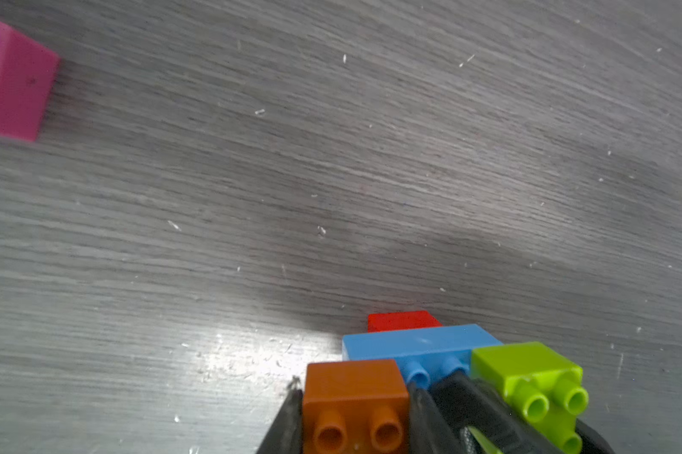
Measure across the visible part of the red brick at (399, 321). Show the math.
Actual size ≈ 3.4 cm
Opposite edges: (367, 323), (436, 319)
Size in the image = √((436 - 367)² + (323 - 319)²) = 69 px
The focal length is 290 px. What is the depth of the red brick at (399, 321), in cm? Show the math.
Depth = focal length · actual size / size in the image = 290 · 3.4 / 69 = 14.3 cm
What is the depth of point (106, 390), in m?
0.12
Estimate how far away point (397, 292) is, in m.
0.14
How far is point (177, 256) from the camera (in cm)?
11.9
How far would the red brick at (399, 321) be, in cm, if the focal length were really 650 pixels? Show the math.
Depth = focal length · actual size / size in the image = 650 · 3.4 / 69 = 32.0 cm
